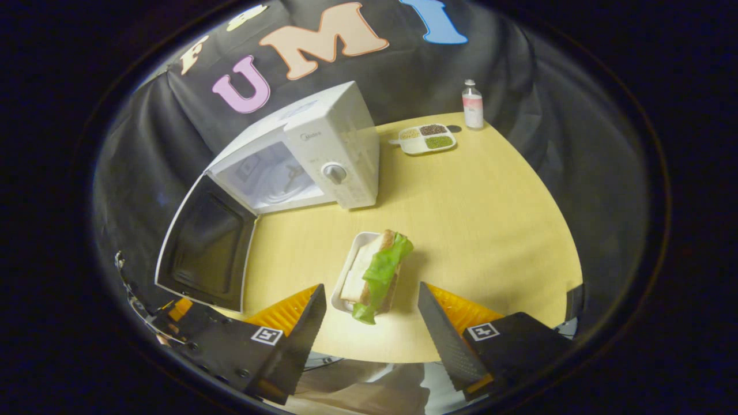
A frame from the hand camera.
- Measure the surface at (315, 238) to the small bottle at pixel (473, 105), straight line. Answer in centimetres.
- 59.6cm.
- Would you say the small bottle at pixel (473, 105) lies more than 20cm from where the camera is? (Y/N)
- Y.
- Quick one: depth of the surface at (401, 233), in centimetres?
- 34.8cm.
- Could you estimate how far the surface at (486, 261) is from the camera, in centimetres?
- 25.5cm.
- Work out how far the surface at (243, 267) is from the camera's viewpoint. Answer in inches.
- 16.4in.
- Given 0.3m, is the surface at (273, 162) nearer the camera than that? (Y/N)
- N.
